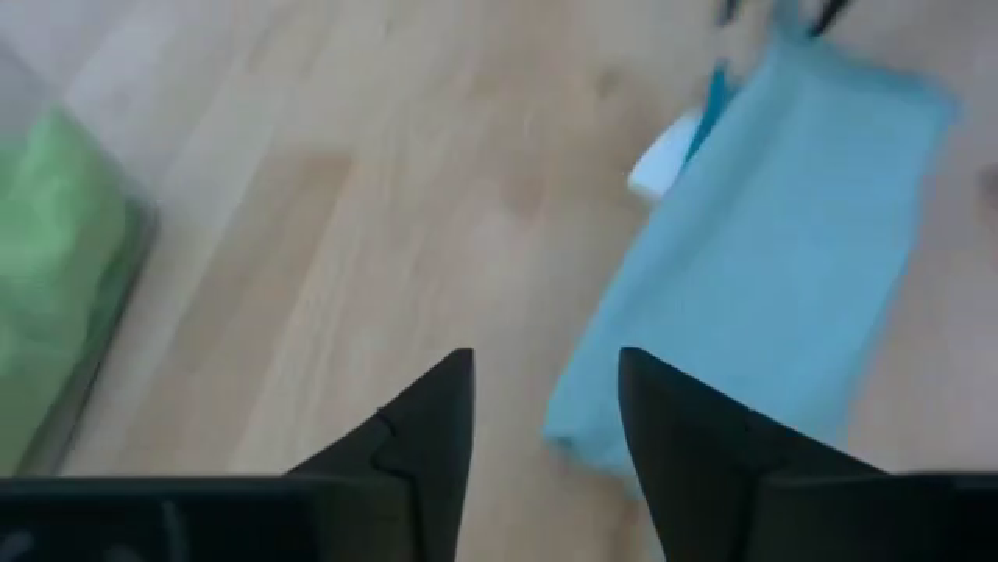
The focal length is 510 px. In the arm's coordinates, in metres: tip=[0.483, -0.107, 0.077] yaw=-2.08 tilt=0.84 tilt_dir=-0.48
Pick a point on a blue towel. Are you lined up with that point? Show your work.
Blue towel: pixel (753, 286)
Going straight down, the gripper lands at: (540, 447)
Gap right in the picture: about 0.086 m
Gap up in the picture: about 0.058 m
Picture right, in the arm's axes = (cos(yaw), sin(yaw)) = (cos(-2.08), sin(-2.08)) = (-0.487, -0.873)
Picture up, in the arm's axes = (-sin(yaw), cos(yaw)) = (0.873, -0.487)
Move = gap right * picture right + gap up * picture up = 0.086 * (-0.487, -0.873) + 0.058 * (0.873, -0.487) = (0.009, -0.103) m
Goal = tip + move = (0.483, -0.107) + (0.009, -0.103) = (0.492, -0.210) m
Length of the move = sqrt(0.009^2 + (-0.103)^2) = 0.103 m
Lined up (within 0.02 m)? 0.103 >= 0.02, so no
